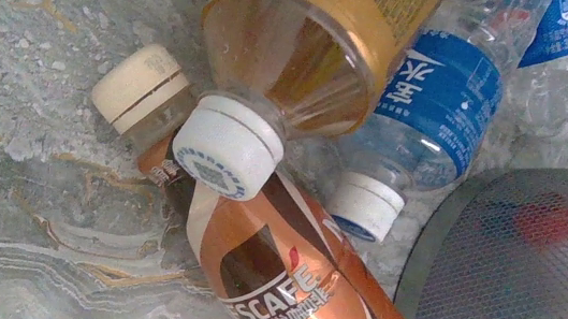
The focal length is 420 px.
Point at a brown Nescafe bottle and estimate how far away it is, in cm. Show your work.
Location: (282, 269)
Edge pixels: (202, 265), (303, 192)
Size in pixels = sqrt((303 - 202)**2 + (265 - 192)**2) = 125 px
Physical size ~ 4.7 cm
Distance from the camera = focal length * physical size / size in pixels = 420 * 4.7 / 125 = 15.8 cm
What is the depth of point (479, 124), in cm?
17.8
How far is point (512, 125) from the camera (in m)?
0.30
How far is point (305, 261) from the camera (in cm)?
15.1
